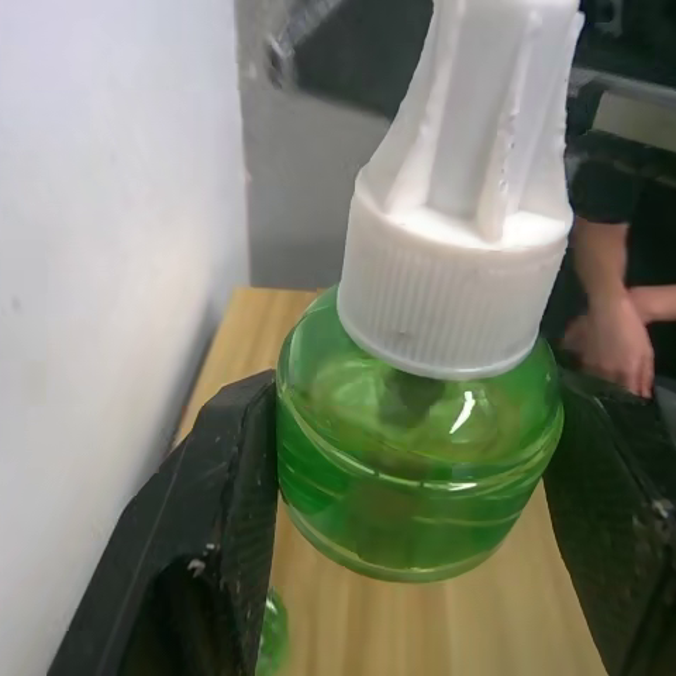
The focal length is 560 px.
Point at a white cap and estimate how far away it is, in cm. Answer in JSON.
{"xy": [461, 211], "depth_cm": 6.0}
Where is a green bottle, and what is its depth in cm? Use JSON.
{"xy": [420, 409], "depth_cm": 6.7}
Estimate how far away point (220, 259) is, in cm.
55.2
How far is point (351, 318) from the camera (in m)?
0.068
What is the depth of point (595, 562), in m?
0.070
